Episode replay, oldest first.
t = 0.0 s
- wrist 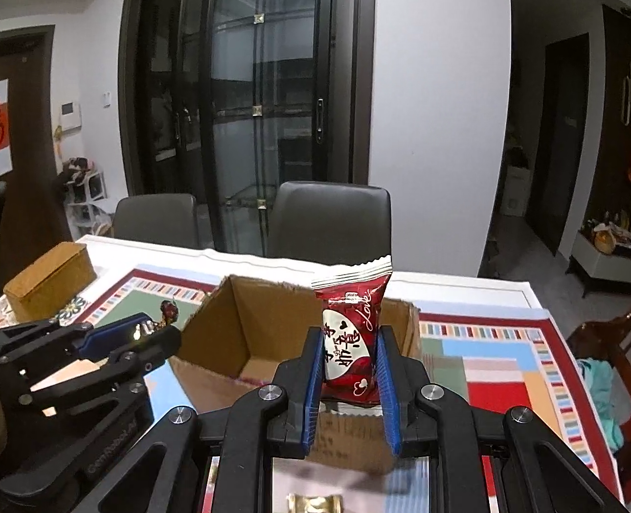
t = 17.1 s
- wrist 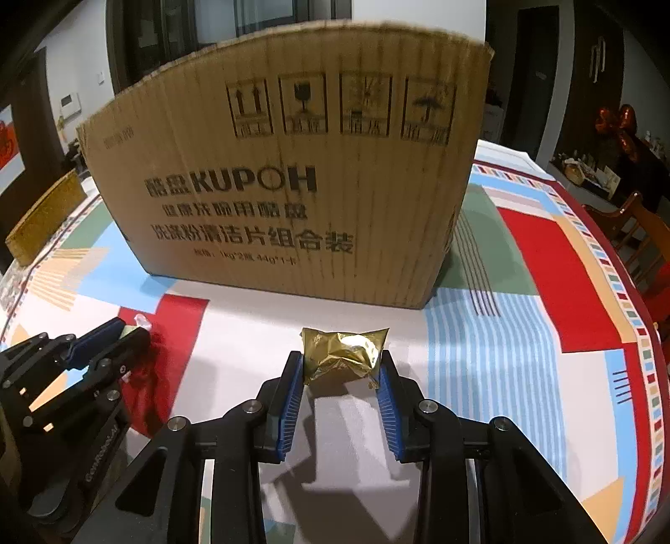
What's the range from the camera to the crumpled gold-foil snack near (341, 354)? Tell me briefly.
Roughly 0.109 meters from the viewpoint.

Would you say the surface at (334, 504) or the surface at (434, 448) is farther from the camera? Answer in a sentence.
The surface at (334, 504), it's more distant.

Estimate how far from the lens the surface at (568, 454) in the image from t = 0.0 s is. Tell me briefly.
Approximately 0.040 meters.

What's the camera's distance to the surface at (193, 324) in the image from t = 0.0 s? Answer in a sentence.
Its depth is about 0.305 meters.

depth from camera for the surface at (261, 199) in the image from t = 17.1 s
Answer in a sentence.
The surface at (261, 199) in the image from t = 17.1 s sits about 0.110 meters away.

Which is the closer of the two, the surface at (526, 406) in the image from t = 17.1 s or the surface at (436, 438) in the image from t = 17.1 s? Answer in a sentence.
Pretty sure it's the surface at (436, 438) in the image from t = 17.1 s.

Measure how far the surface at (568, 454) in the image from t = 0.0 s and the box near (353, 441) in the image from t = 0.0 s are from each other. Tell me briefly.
0.224 meters

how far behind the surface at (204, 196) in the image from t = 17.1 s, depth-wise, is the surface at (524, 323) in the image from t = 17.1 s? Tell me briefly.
About 0.037 meters.

